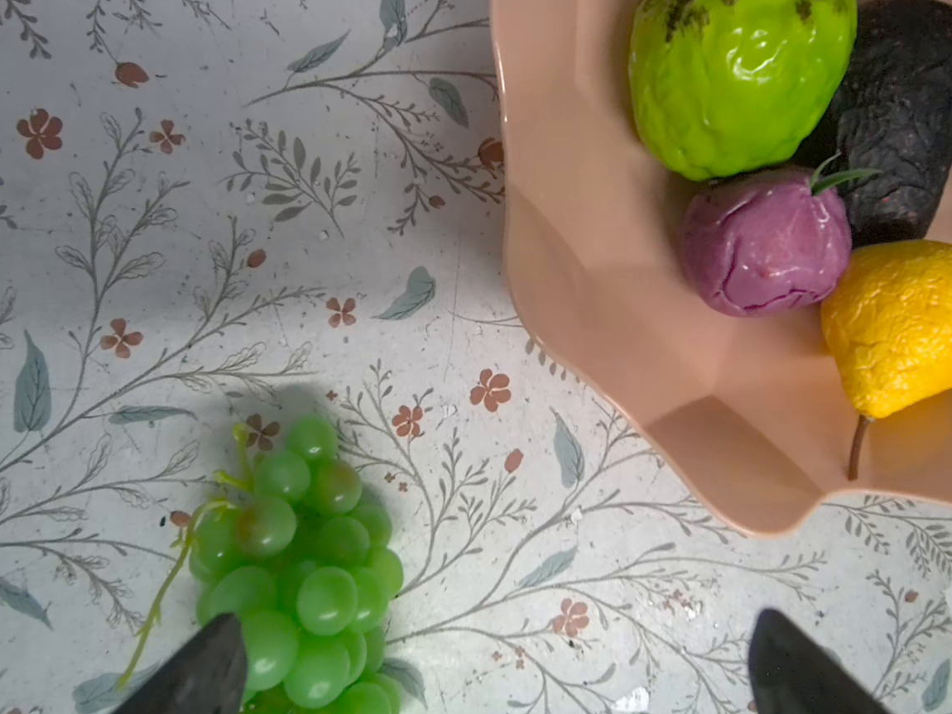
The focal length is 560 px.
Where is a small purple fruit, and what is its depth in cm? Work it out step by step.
Location: (766, 237)
Endpoints: (749, 174), (779, 310)
Apparent size = sqrt((779 - 749)**2 + (310 - 174)**2) = 139 px
Real size ~ 4.7 cm
Depth = focal length * real size / apparent size = 560 * 4.7 / 139 = 18.9 cm
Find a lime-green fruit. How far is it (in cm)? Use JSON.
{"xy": [744, 26], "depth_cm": 16.9}
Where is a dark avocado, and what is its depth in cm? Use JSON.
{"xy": [893, 123], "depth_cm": 19.8}
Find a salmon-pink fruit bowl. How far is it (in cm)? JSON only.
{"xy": [728, 389], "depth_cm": 22.0}
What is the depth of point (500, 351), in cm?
23.5
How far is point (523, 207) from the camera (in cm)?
18.4
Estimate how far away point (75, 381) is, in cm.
21.3
